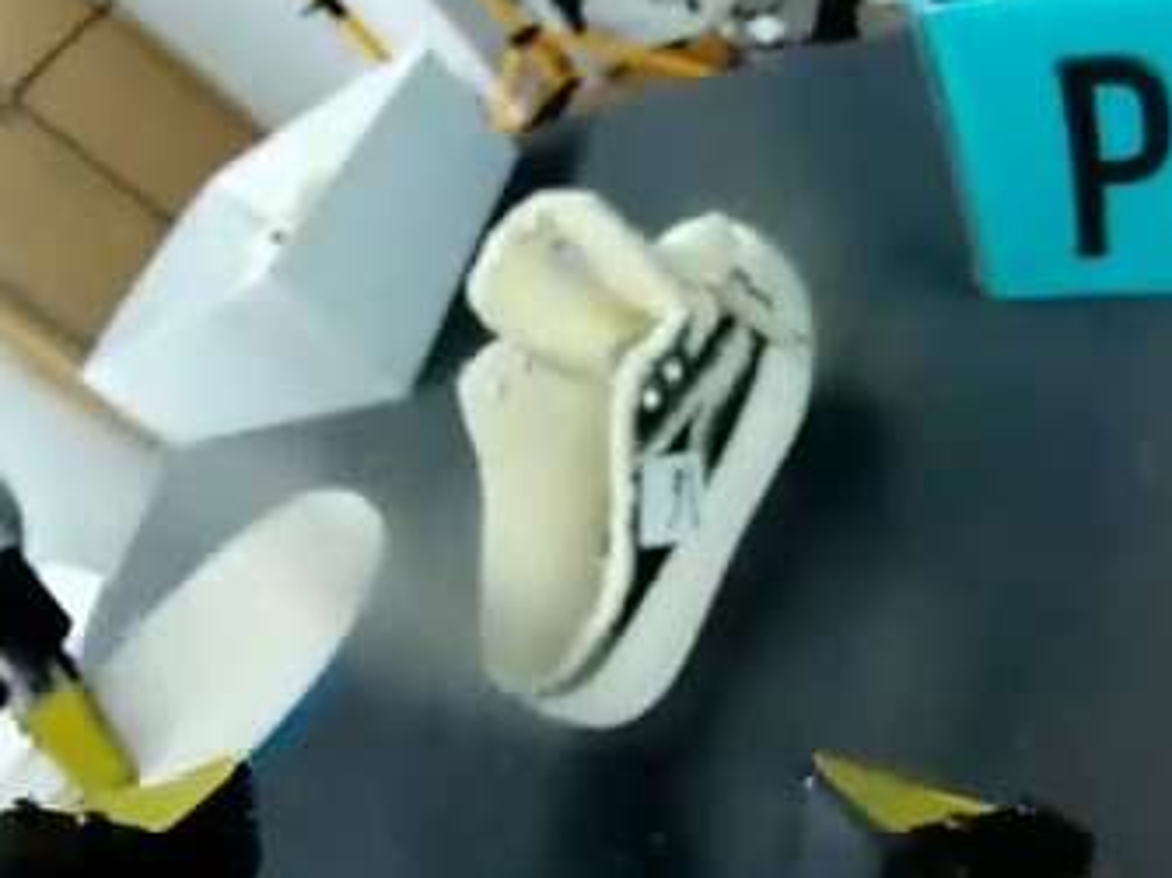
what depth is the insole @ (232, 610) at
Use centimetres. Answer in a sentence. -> The z-distance from the camera to the insole @ (232, 610) is 26.2cm.
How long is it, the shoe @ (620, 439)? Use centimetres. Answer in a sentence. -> At its longest, the shoe @ (620, 439) measures roughly 19.9cm.
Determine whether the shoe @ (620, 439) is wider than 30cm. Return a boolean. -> false
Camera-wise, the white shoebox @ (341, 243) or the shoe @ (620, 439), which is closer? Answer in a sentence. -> Checking the white shoebox @ (341, 243) against the shoe @ (620, 439), the one with less depth is the shoe.
